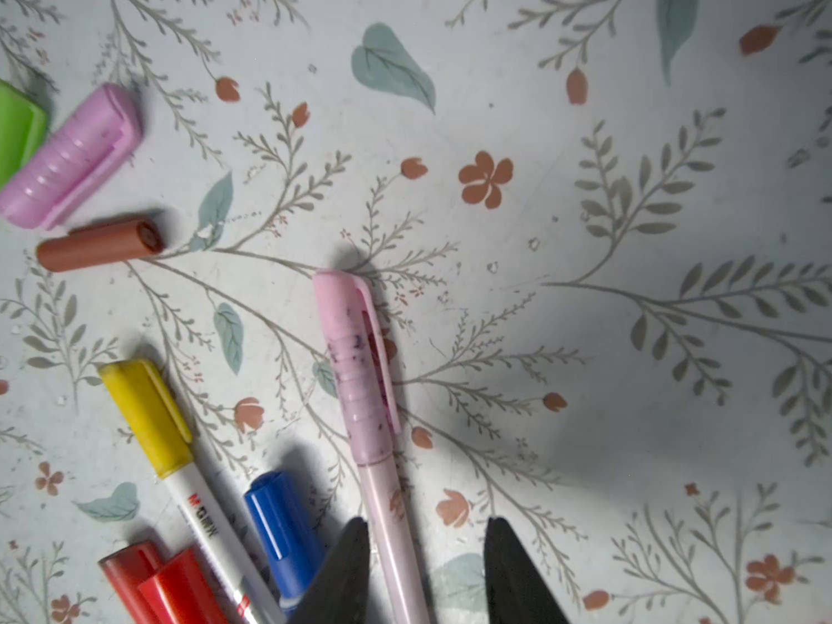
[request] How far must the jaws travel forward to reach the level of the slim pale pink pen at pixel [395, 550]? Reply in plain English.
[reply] Approximately 1.4 centimeters.
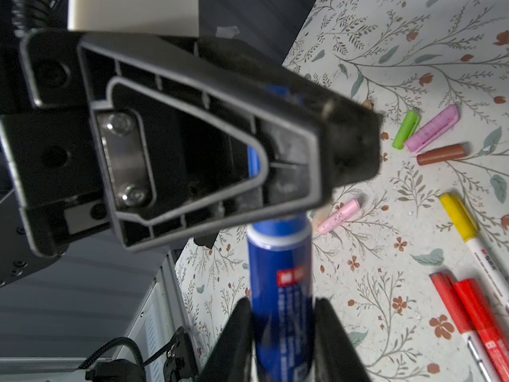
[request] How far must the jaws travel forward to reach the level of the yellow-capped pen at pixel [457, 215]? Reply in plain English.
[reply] Approximately 12.2 centimeters.
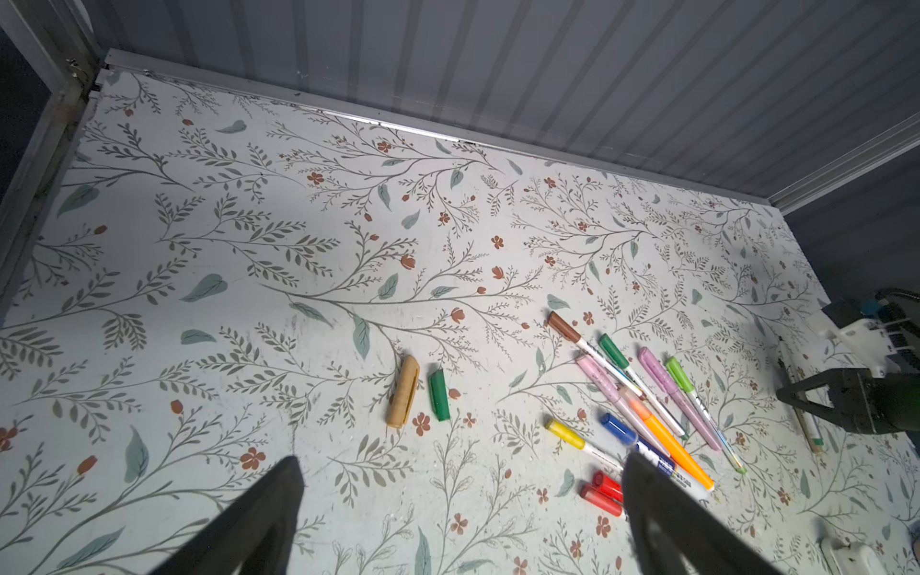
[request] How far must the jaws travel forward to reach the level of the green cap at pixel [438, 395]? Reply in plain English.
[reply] Approximately 15.9 centimeters.
